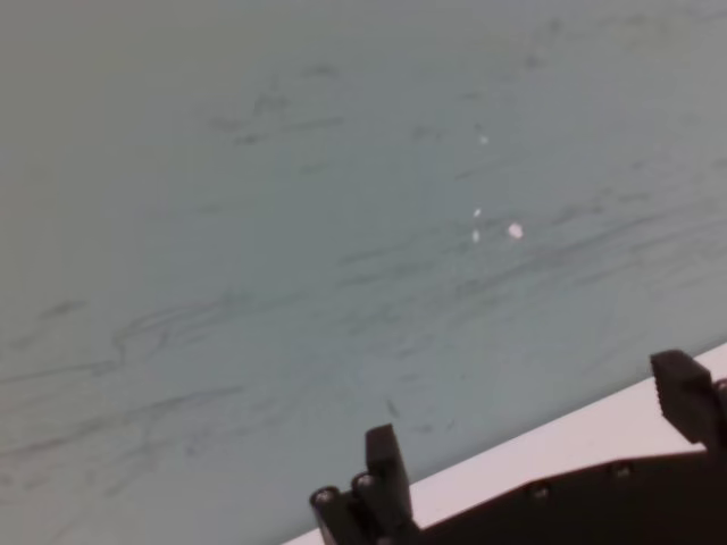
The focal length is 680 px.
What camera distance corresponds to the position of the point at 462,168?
393 millimetres

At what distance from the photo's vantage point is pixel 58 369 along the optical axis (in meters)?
0.33

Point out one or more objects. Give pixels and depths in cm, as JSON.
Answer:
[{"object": "wall", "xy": [341, 170], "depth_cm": 36.9}]

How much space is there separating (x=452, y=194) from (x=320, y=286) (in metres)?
0.09

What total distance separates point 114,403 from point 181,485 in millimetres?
57

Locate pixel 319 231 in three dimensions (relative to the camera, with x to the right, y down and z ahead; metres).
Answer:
(-0.028, -0.029, 0.369)

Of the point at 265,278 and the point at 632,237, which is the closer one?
the point at 265,278

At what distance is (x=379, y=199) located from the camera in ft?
1.24

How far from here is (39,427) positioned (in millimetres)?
335

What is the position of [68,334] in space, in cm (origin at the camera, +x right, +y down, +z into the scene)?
(-14.7, 2.4, 33.4)

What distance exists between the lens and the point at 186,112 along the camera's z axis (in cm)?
33.8

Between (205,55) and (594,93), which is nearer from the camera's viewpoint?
(205,55)

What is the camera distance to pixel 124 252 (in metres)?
0.34

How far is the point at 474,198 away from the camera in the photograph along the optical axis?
1.304ft

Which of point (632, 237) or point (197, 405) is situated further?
point (632, 237)

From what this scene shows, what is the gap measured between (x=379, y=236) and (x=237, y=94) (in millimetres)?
106

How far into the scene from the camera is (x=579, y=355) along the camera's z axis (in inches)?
17.20

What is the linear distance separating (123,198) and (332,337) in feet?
0.43
